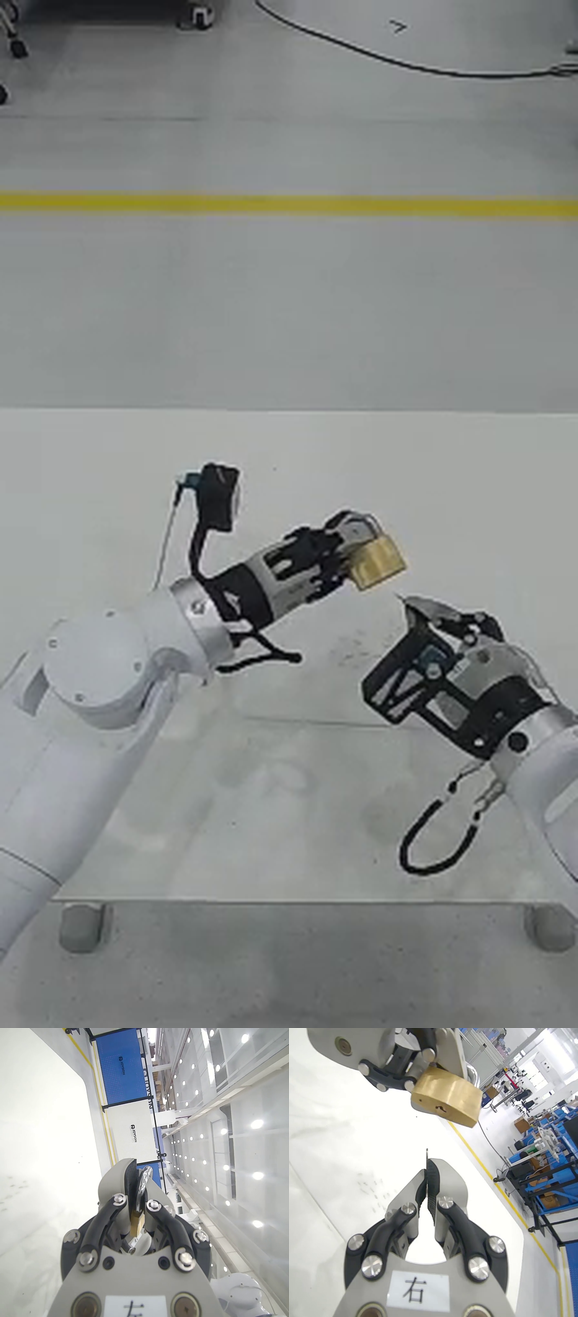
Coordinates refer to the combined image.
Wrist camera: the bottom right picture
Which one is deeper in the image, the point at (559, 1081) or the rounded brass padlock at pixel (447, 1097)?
The point at (559, 1081)
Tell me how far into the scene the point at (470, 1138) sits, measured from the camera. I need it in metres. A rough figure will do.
2.37m
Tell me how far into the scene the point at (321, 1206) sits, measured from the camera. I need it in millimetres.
198mm
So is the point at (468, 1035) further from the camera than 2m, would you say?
Yep
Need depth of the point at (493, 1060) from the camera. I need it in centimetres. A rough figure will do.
258cm
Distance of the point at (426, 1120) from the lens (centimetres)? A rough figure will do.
46cm
